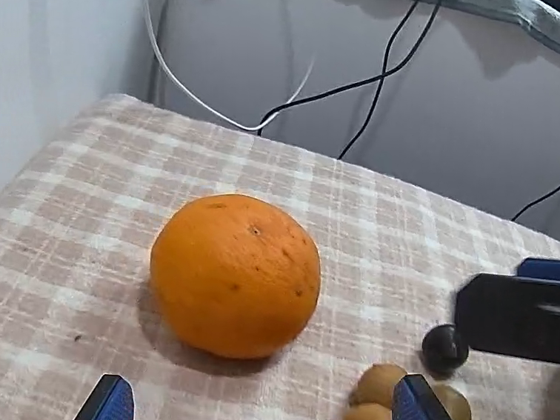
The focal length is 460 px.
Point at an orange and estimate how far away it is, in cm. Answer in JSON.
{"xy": [232, 267], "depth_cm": 16.7}
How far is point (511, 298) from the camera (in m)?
0.093
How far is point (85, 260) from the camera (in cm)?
21.2
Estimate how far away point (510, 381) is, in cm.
22.6
